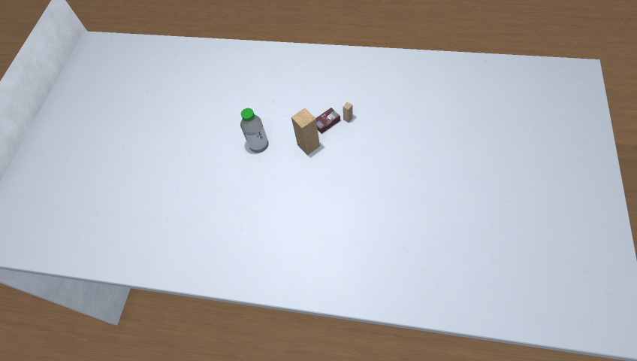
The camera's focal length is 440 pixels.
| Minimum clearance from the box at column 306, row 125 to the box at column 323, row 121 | 27 millimetres |
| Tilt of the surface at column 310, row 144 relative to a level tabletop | 90 deg |
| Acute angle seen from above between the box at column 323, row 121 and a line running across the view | 38 deg |
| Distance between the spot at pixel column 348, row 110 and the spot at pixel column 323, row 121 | 73 millimetres |
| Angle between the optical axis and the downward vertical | 29 deg |
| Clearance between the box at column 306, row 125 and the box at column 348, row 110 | 98 millimetres |
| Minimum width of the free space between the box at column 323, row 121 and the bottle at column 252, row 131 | 125 millimetres |
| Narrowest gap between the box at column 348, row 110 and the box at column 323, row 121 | 8 millimetres |
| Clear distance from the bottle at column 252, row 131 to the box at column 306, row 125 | 76 millimetres |
